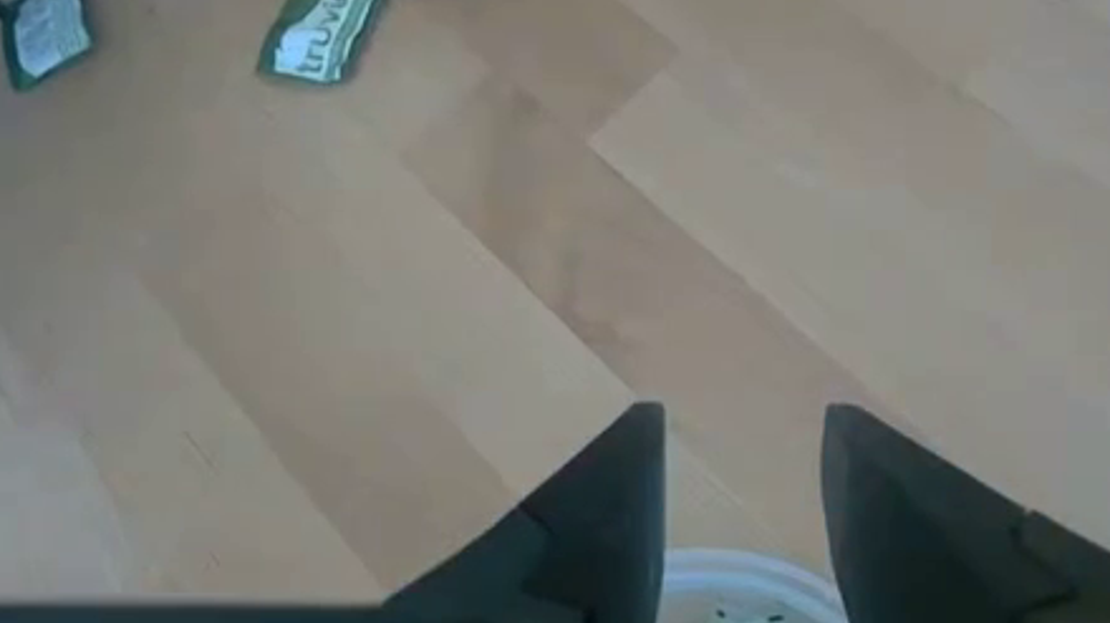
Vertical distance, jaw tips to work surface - 12 centimeters.
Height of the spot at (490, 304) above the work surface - 0 centimeters.
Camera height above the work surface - 23 centimeters.
